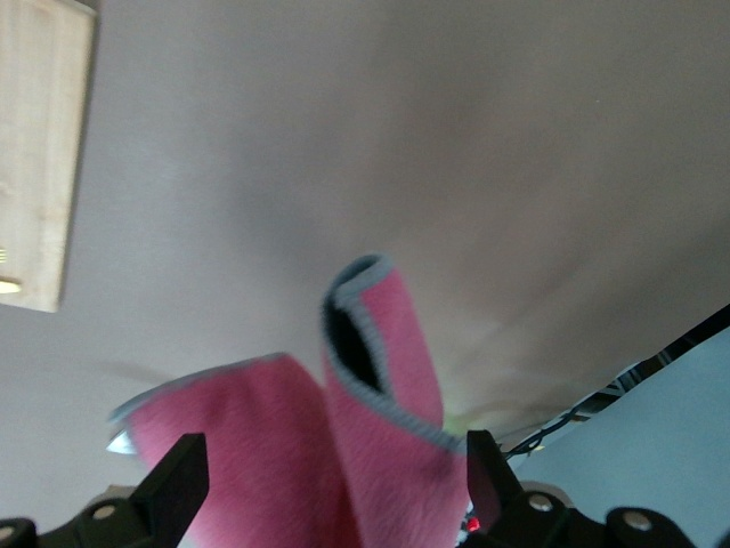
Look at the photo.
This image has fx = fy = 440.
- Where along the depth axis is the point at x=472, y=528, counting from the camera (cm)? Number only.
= 48.6
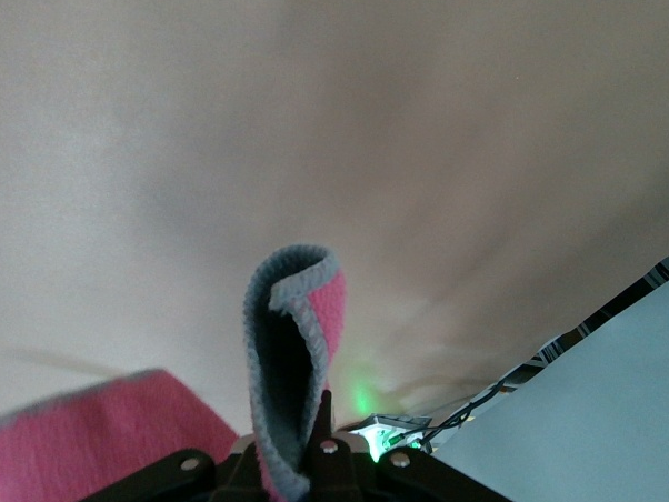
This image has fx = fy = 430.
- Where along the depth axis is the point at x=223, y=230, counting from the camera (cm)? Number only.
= 44.7
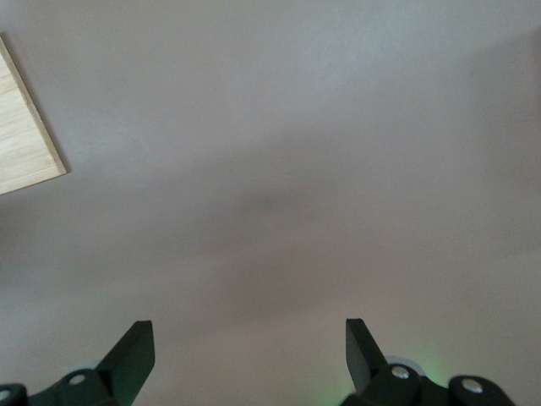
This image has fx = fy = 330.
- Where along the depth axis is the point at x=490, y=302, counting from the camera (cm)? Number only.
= 56.8
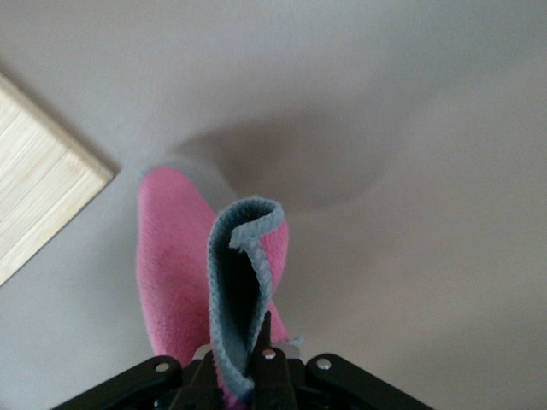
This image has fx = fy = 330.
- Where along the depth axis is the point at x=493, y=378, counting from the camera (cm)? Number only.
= 42.8
